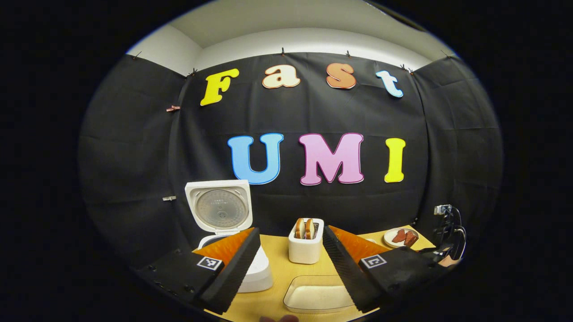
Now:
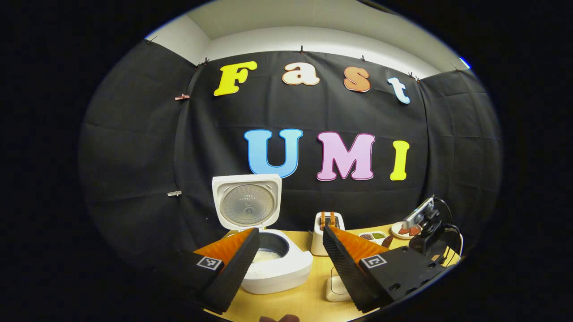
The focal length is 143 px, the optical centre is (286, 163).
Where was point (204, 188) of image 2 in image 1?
hidden
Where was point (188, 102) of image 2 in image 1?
[179, 112]
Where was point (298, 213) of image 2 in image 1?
[284, 218]
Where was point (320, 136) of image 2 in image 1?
[302, 139]
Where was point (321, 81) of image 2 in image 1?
[302, 82]
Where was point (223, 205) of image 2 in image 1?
[198, 209]
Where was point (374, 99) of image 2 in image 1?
[361, 95]
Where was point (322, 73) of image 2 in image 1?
[304, 73]
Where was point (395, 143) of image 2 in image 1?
[388, 141]
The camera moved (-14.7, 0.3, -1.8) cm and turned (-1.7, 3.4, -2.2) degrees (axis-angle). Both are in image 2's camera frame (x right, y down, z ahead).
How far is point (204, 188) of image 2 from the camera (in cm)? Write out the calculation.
In image 1: hidden, so can't triangulate
Depth by eye ≈ 80.5 cm
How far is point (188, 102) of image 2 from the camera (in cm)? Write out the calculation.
In image 1: (179, 112)
Lens distortion: too large to triangulate
Depth by eye ≈ 76.4 cm
